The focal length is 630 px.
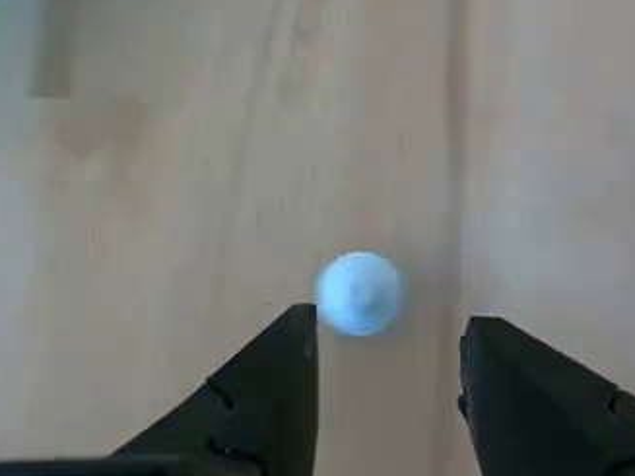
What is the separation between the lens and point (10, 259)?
175 millimetres

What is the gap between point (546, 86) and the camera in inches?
6.55

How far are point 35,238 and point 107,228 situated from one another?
20mm

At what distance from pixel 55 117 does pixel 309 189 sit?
2.96 inches

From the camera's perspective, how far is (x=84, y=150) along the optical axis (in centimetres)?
17.6

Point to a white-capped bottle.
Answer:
(358,292)

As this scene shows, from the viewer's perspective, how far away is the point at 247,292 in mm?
168

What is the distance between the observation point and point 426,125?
0.552 feet

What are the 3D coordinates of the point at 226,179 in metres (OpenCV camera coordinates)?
(-0.025, -0.016, 0.172)

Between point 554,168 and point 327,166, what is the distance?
60 mm

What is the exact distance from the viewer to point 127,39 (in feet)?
0.586

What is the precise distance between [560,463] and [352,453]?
0.098m

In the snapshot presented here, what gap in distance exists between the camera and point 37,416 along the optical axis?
17.0 centimetres

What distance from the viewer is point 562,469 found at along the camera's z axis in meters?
0.069

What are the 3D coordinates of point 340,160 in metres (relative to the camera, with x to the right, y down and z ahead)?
(0.006, -0.021, 0.170)
